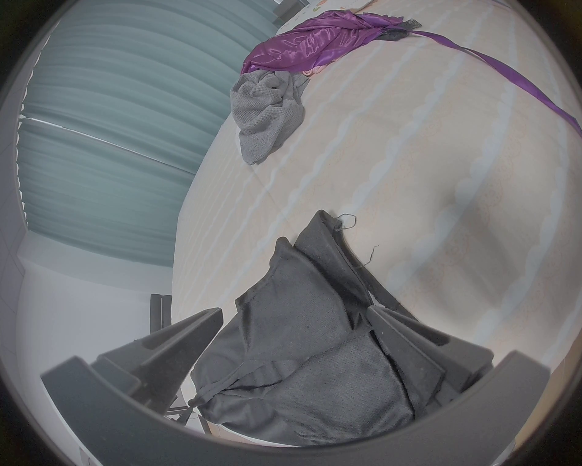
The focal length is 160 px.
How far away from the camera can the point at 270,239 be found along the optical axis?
0.228m

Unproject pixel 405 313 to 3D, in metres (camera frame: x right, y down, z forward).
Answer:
(0.088, 0.062, 0.098)

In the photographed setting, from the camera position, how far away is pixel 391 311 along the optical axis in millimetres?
74

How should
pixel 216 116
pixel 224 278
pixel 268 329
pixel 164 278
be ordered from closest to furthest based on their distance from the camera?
pixel 268 329
pixel 224 278
pixel 216 116
pixel 164 278

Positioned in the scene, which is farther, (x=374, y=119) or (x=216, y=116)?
(x=216, y=116)

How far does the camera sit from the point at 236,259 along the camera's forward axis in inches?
11.32

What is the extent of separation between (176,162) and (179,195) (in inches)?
14.18

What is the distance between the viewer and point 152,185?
1.231m

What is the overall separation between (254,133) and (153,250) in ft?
7.846

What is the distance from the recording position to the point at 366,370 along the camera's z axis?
94 mm

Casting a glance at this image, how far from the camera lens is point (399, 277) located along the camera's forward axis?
0.109 meters

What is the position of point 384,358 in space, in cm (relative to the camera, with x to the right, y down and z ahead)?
(7.0, 9.3, 8.9)

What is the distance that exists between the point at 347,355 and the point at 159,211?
6.739 ft

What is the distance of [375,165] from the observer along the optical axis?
14.0 cm

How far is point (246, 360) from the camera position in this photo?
0.613 feet

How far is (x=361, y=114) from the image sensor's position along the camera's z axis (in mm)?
161

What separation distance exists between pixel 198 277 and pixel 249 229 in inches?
11.78

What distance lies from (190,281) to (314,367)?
0.546 metres

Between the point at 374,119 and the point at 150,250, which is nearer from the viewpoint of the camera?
the point at 374,119

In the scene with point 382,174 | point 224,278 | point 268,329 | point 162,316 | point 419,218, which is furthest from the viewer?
point 162,316

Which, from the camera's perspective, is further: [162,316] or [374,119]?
[162,316]

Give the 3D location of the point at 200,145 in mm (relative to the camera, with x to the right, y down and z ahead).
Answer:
(-813, -789, 1202)

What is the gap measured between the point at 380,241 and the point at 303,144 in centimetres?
18.4
